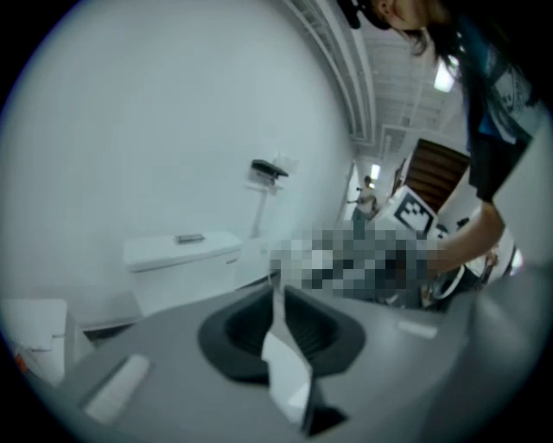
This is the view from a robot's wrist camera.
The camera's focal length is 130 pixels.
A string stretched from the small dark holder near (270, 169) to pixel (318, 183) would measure 99.0 cm.
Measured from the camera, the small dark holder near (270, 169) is 81.5 cm away.
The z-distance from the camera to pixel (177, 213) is 52.4 cm.
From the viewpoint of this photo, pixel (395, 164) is 256.8 cm away.
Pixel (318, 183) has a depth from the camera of 161.0 cm.
